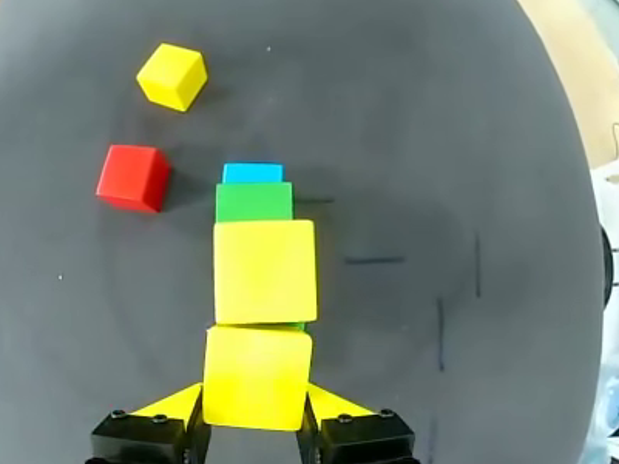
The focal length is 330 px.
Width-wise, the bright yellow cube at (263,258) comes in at 2.9 cm.
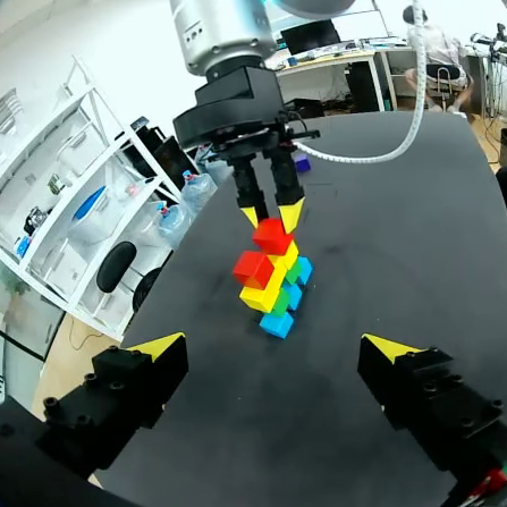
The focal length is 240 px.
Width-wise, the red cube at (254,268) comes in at 3.7 cm.
